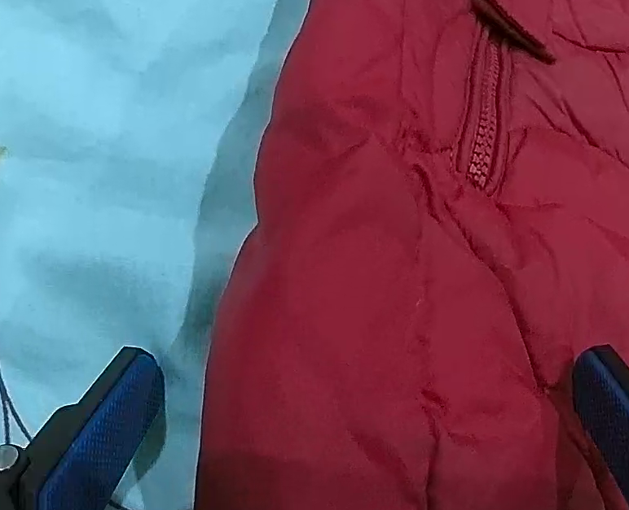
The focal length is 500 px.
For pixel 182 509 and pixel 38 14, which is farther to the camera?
pixel 38 14

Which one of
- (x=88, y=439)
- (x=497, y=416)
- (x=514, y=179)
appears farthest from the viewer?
(x=514, y=179)

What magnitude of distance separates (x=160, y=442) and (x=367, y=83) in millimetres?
101

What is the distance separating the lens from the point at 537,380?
0.11 meters

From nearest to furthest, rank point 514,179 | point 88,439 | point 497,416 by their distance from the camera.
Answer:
point 88,439, point 497,416, point 514,179

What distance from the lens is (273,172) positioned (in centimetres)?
11.3

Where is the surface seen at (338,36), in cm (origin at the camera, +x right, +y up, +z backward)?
(0.6, 5.7, -12.5)

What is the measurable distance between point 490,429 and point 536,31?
0.474ft

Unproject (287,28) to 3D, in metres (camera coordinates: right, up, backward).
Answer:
(-0.011, 0.078, -0.164)

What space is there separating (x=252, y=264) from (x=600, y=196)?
12.2cm

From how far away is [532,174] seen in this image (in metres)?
0.15

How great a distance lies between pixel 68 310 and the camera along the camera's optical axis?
4.60 inches

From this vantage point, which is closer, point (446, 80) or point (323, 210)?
point (323, 210)

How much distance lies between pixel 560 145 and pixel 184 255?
12.6cm

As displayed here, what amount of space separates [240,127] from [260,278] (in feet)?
0.21

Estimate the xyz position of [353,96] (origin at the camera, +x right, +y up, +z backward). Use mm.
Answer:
(9, 37, -117)

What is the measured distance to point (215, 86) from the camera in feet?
0.49

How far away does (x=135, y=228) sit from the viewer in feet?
0.42

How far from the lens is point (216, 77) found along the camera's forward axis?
0.494ft

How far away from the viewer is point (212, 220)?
0.14 meters

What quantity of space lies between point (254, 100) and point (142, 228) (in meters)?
0.05

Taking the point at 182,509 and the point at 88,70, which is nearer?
the point at 182,509

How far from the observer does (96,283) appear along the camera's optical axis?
0.394 ft
